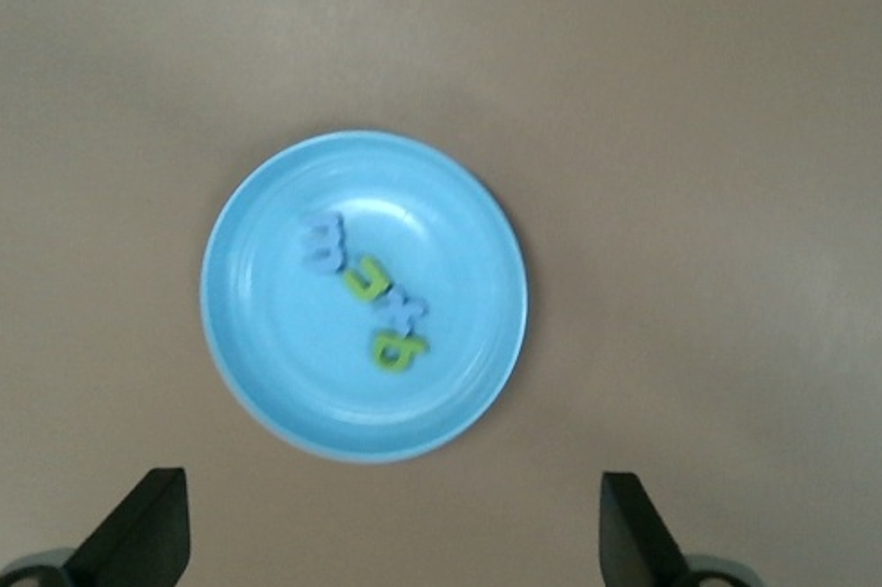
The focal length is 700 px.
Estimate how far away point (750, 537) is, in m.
0.432
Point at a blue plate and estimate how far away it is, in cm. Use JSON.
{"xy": [365, 288], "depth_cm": 43.3}
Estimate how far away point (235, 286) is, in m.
0.441
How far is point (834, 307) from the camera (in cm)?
41.3
